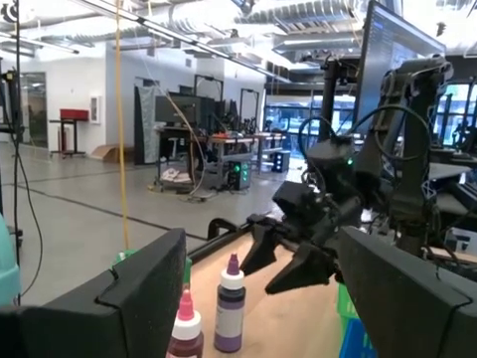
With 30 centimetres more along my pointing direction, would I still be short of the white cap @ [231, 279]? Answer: No.
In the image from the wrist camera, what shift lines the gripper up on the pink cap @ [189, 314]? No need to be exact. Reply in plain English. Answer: Move 5 centimetres to the left and 15 centimetres down.
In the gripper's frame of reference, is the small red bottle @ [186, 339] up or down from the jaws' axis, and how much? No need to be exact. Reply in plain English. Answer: The up/down move of the end effector in its own frame that lines it up with the small red bottle @ [186, 339] is 17 centimetres down.
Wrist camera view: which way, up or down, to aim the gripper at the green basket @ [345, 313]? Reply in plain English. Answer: Down.
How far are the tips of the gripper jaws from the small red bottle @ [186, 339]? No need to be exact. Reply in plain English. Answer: Distance is 22 centimetres.
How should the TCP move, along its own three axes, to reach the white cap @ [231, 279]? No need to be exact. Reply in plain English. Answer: The fingertips will meet the white cap @ [231, 279] after a gripper-frame move of 1 centimetre to the left, 18 centimetres down and 21 centimetres forward.
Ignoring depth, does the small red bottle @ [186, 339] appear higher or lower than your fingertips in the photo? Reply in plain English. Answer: The small red bottle @ [186, 339] is lower in the photo.
